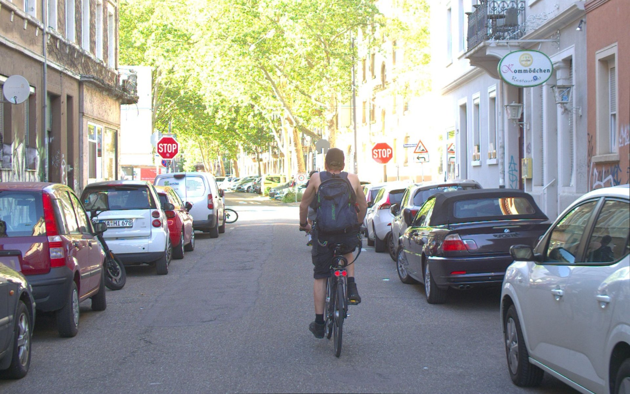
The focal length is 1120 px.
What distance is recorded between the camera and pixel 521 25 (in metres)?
26.7

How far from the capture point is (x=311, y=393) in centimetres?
803

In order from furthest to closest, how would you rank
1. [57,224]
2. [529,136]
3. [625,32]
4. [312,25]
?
[312,25] → [529,136] → [625,32] → [57,224]

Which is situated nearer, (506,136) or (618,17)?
(618,17)

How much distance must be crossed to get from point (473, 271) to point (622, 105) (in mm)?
8198

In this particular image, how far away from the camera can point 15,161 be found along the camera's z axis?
25.8 metres

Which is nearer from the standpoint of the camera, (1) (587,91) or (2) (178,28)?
(1) (587,91)

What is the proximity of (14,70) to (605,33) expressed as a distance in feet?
42.1

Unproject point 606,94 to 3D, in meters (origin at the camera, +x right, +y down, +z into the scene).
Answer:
(5.29, -1.76, 20.27)

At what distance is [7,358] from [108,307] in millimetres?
5086

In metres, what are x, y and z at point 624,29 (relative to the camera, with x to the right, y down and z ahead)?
(5.28, -2.76, 19.08)

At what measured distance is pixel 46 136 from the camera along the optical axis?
28.2 meters

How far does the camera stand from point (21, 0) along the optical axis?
2576cm

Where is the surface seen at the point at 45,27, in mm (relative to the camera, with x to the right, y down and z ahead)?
(-6666, -4089, 28022)

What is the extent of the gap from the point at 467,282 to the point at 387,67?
66.1m

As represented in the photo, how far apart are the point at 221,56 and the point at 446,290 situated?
55.1 meters

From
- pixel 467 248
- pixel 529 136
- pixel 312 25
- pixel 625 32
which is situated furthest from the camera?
pixel 312 25

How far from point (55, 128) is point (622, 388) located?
24.3 m

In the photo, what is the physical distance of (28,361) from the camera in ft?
28.3

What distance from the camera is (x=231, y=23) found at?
66427mm

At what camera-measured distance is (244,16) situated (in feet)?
218

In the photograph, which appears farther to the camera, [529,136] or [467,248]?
[529,136]

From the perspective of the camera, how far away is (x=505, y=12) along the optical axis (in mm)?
31061
